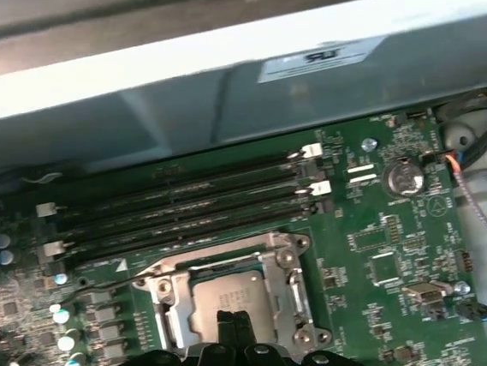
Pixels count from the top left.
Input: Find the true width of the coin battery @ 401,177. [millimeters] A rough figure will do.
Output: 23 mm.
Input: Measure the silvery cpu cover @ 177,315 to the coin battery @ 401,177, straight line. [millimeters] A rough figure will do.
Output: 148 mm.
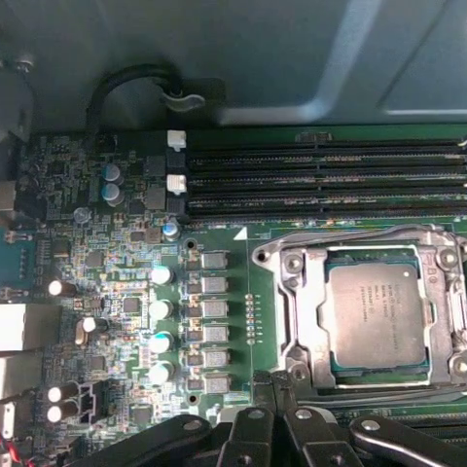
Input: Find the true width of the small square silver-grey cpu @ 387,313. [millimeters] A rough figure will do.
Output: 44 mm.
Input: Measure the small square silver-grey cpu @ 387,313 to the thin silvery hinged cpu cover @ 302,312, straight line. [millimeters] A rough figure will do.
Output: 36 mm.
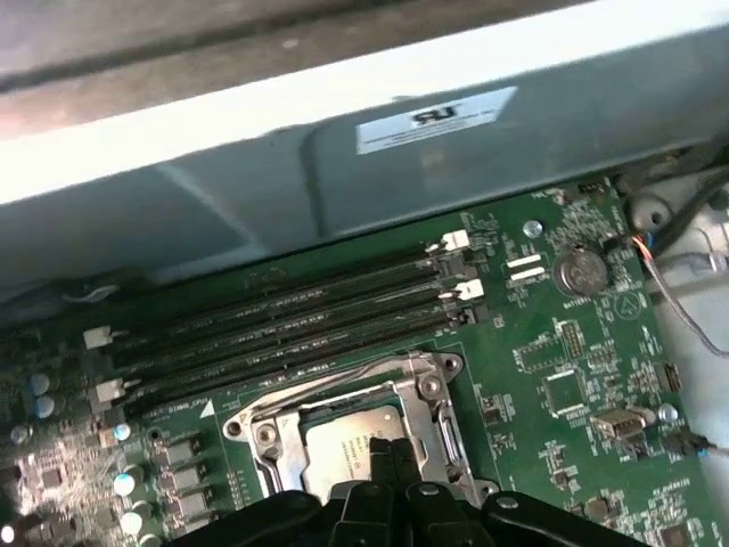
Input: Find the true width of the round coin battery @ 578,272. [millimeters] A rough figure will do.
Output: 23 mm.
